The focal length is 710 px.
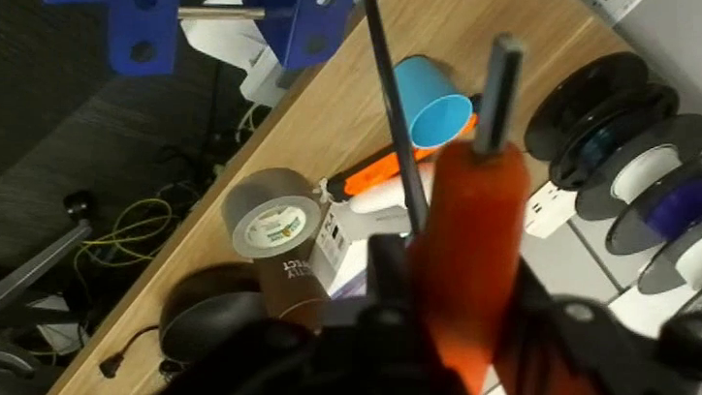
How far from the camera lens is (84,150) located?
1.684 m

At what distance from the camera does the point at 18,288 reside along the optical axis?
69.10 inches

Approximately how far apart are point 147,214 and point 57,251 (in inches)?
9.76

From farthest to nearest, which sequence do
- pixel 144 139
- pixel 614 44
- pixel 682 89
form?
pixel 144 139 > pixel 682 89 > pixel 614 44

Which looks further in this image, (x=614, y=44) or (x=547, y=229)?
(x=547, y=229)

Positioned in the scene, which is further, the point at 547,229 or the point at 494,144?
the point at 547,229

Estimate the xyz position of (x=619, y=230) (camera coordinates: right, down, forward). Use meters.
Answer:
(0.345, 0.044, 0.923)

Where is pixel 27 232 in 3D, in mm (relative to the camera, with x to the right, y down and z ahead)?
(-822, 91, 1794)

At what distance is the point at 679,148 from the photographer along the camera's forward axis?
94.7 centimetres

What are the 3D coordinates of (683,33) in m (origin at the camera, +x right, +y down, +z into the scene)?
(0.535, -0.263, 1.184)

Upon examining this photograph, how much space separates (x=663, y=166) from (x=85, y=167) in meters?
1.307

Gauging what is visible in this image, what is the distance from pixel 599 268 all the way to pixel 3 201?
4.422 ft

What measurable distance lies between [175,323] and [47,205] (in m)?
0.973

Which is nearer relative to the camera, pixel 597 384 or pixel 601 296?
pixel 597 384

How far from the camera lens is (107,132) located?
1.674m

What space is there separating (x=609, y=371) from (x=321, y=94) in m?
0.725

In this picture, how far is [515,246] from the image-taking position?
0.459 feet

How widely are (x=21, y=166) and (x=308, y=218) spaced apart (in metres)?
1.036

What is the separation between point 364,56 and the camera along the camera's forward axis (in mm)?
794

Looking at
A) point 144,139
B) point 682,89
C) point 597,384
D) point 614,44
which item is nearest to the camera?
point 597,384

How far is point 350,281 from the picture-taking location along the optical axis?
1002 mm

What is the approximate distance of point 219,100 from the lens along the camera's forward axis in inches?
68.28

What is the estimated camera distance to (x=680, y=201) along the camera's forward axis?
0.883 metres
